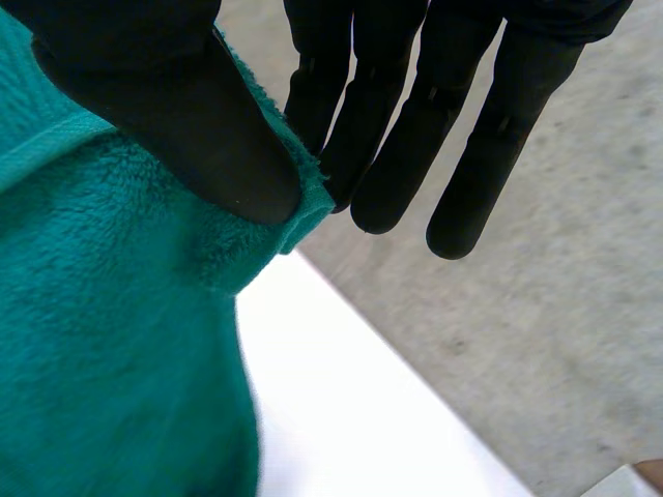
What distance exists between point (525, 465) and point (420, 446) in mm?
192

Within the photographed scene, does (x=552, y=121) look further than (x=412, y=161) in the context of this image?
Yes

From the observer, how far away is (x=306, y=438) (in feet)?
1.120

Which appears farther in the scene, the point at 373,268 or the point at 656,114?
the point at 373,268

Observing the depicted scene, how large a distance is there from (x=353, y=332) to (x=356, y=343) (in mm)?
25

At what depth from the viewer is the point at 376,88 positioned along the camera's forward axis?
5.34 inches

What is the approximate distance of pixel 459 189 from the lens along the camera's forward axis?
0.405 ft

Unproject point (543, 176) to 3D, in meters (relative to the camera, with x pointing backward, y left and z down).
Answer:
(-0.529, -0.281, -0.090)

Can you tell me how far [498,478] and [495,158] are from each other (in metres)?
0.515

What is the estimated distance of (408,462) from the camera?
405mm

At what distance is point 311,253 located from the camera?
0.691 metres

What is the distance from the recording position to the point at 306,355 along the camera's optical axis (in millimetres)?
444

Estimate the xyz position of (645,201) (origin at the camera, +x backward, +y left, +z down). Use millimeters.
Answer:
(-477, -375, -52)

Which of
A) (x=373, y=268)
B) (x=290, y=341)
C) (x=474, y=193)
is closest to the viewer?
(x=474, y=193)

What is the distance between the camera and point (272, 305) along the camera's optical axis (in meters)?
0.486

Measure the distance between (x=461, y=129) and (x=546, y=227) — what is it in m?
0.178

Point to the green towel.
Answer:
[113,363]

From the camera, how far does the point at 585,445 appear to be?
0.497 m
